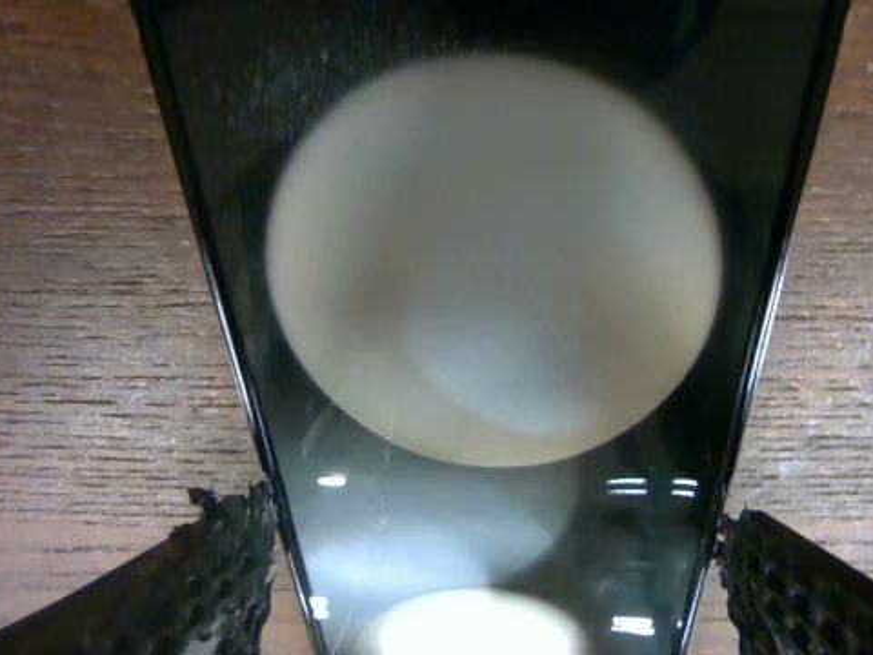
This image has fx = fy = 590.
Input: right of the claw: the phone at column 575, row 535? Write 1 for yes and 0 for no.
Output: 1
